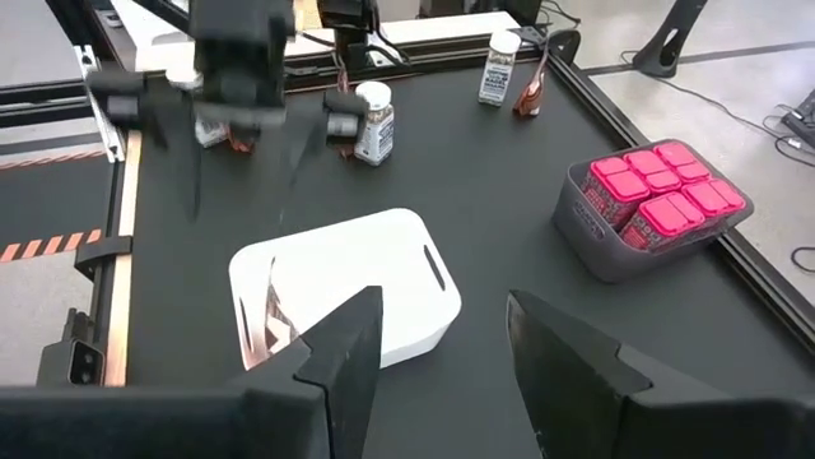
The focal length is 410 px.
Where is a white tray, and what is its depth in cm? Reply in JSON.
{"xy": [349, 255], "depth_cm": 41.6}
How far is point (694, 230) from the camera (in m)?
0.461
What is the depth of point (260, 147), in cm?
60.1
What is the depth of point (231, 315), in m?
0.444
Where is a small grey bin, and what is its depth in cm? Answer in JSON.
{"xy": [615, 262], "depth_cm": 46.1}
